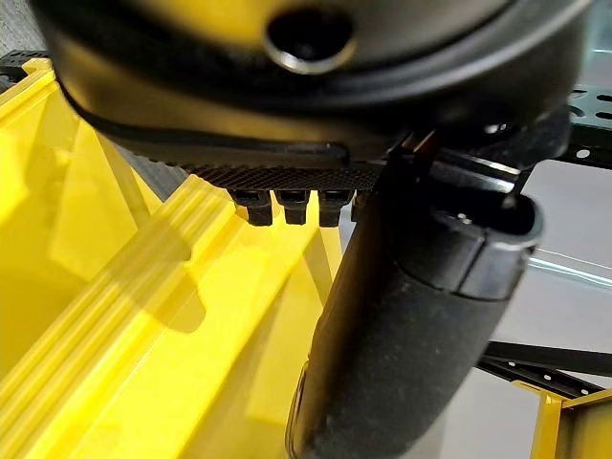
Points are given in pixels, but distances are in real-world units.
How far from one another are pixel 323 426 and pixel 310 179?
6.9cm

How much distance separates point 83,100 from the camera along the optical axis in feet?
0.17

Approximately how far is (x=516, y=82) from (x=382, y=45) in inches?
0.82

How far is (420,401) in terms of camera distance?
69 millimetres

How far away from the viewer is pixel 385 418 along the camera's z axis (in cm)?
7.3

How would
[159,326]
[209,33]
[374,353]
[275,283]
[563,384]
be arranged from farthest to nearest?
1. [563,384]
2. [275,283]
3. [159,326]
4. [374,353]
5. [209,33]

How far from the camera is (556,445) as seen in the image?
399 mm

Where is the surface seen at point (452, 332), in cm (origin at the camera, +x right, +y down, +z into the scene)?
(2.8, 1.9, 6.0)

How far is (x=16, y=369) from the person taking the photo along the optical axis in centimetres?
15.7

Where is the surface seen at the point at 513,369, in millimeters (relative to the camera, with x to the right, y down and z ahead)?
(295, 195, 438)

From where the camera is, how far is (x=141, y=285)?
0.579 feet

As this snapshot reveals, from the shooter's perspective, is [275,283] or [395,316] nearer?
[395,316]

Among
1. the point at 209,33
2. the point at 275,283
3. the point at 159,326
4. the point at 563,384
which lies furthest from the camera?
the point at 563,384

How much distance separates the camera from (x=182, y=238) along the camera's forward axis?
191 millimetres

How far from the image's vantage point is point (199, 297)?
194 mm

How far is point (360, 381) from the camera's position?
2.73 inches

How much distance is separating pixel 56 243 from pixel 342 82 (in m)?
0.52

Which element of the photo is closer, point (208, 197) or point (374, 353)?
point (374, 353)

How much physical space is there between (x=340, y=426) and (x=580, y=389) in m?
0.53

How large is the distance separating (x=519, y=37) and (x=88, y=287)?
0.23 metres

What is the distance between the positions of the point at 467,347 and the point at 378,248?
0.095ft

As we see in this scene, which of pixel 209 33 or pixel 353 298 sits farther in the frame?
pixel 353 298

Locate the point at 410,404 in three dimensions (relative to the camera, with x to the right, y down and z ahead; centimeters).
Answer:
(2.2, 4.0, 7.0)
